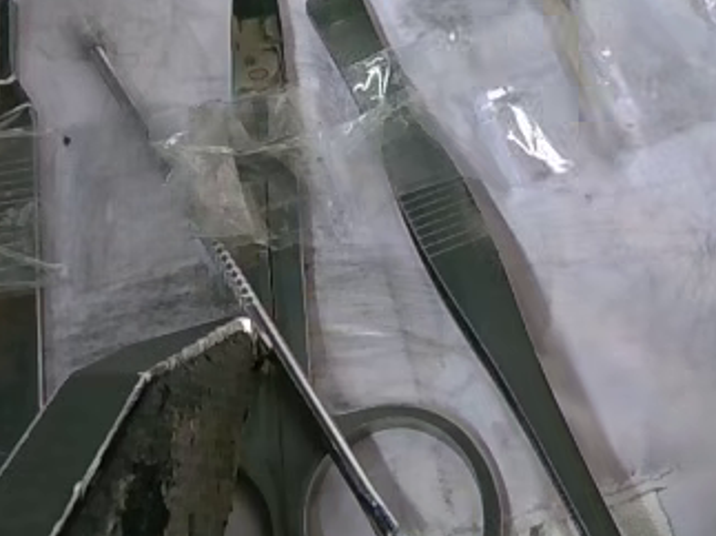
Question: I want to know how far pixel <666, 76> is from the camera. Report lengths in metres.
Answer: That's 0.129 metres.

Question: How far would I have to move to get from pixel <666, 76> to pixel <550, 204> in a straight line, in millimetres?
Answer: ~32 millimetres

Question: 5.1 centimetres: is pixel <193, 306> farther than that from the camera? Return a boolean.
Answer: true

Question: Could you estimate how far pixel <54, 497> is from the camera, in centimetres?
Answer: It's 6.3 centimetres away.

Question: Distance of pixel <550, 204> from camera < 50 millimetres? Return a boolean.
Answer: false

